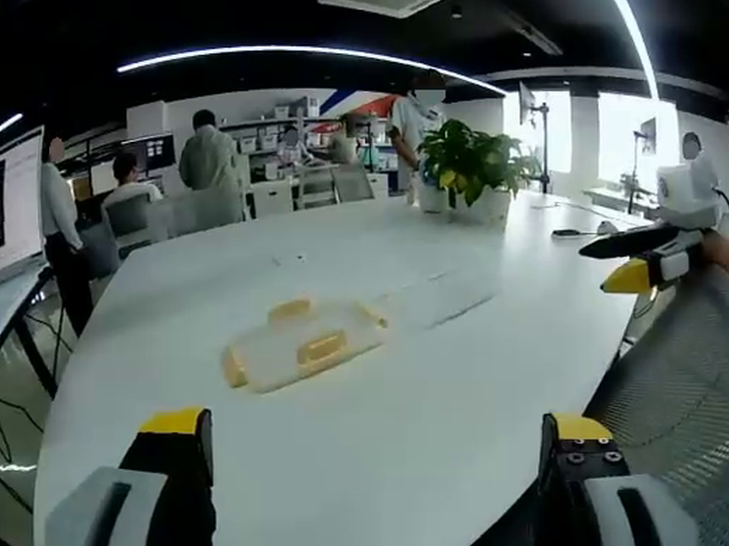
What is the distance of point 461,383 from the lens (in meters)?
0.27

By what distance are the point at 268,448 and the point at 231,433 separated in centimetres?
4.2

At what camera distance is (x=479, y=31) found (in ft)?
11.33

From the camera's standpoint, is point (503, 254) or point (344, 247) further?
point (344, 247)

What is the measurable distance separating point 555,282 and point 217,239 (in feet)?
3.08

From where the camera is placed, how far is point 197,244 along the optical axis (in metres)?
0.84

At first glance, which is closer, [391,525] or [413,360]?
[391,525]

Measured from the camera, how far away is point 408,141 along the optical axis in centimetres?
167.1

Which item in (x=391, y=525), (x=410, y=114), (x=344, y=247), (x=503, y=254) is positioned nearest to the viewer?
(x=391, y=525)

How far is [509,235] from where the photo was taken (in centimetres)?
74.5

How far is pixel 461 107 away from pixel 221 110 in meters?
5.39

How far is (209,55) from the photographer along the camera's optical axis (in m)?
3.58

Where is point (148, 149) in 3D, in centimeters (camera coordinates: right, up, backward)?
(-249.2, 140.8, -251.0)

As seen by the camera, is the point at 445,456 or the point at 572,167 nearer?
the point at 445,456

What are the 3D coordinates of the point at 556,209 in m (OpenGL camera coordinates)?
(0.873, 0.293, -1.130)

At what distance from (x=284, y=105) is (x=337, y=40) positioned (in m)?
2.02

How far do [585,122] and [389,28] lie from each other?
3907 mm

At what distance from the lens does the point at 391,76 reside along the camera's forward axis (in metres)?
5.42

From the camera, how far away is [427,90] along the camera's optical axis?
1.63 meters

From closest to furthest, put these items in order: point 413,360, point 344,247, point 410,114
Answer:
point 413,360 < point 344,247 < point 410,114

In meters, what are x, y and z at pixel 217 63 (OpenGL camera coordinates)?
(-2.740, 3.792, -3.911)

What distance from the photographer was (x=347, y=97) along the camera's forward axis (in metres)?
5.86

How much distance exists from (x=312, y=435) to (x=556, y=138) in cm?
633.9
